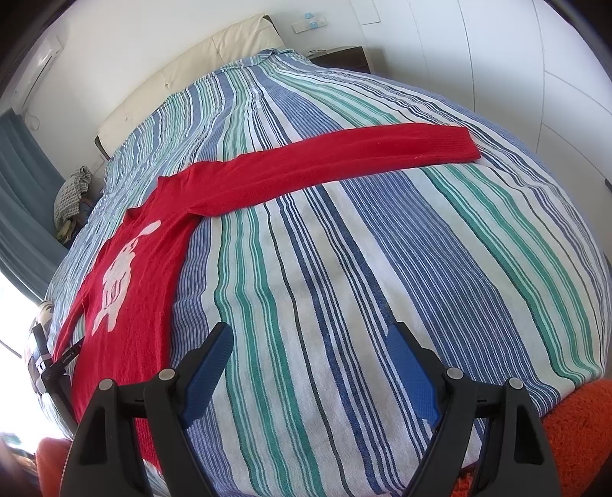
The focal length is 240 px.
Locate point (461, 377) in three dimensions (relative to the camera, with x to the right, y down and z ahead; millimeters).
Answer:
(53, 40, 63)

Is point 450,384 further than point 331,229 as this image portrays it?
No

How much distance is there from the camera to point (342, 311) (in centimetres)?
14.6

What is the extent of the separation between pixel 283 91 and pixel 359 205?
0.56m

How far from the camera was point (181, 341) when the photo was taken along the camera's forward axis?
7.08 inches

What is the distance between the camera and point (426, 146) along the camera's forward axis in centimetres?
19.2

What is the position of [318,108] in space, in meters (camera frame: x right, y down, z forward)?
(0.014, -0.252, 0.327)

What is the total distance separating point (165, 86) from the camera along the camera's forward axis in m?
1.06

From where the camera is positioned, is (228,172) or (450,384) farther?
(228,172)

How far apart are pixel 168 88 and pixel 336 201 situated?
176.5cm

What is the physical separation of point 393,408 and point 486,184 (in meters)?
0.18

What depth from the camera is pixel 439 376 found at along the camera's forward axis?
66 mm

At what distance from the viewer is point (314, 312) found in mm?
152

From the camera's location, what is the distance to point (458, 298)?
0.393ft

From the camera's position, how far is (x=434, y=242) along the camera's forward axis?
144 millimetres

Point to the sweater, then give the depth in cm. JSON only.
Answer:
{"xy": [141, 275], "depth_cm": 25.6}

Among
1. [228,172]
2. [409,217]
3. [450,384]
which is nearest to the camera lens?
[450,384]

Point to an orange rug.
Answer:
(574, 432)

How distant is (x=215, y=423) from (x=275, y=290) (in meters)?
0.11
